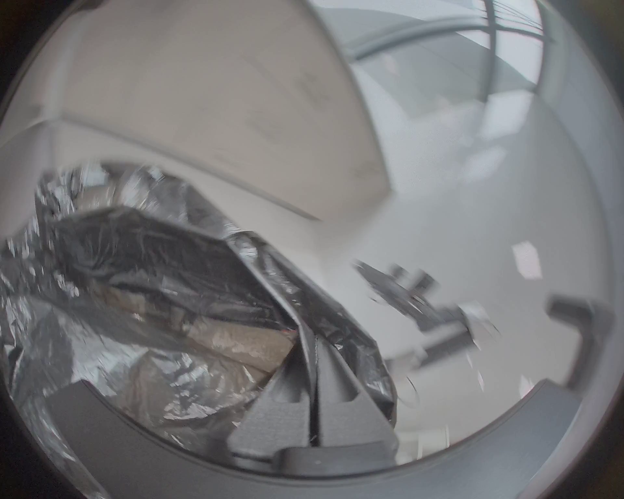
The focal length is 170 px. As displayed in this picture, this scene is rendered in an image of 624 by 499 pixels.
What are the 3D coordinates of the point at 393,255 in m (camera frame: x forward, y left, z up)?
(1.016, -0.519, -0.030)

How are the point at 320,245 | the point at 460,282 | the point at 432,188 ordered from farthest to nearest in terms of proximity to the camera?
the point at 320,245 > the point at 432,188 > the point at 460,282

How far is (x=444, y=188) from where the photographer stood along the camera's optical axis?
2.854 feet

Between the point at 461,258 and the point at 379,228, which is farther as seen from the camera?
the point at 379,228

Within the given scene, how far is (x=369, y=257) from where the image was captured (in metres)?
1.103

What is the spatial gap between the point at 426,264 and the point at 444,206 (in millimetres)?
385

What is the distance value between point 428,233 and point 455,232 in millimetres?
172

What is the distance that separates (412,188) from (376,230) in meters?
0.387

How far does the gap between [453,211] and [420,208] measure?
8.32 inches

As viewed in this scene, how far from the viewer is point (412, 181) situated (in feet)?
3.309

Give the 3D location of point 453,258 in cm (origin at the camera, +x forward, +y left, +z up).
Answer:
(81.1, -83.6, -4.4)

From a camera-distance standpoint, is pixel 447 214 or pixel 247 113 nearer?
pixel 247 113

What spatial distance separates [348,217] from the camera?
1.241 m

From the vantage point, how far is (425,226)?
0.918 meters

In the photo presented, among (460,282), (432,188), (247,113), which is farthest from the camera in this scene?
(432,188)

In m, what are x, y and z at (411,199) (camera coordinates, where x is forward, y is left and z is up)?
(0.991, -0.660, 0.342)

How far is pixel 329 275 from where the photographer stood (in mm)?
1252

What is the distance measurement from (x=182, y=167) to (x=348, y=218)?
107.6 centimetres

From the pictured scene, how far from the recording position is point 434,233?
0.885 meters

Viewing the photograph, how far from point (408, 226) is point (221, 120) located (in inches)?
43.42

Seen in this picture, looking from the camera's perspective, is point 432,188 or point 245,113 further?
point 432,188

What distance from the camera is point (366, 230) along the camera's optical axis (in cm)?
114.3

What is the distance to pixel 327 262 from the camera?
127.7cm
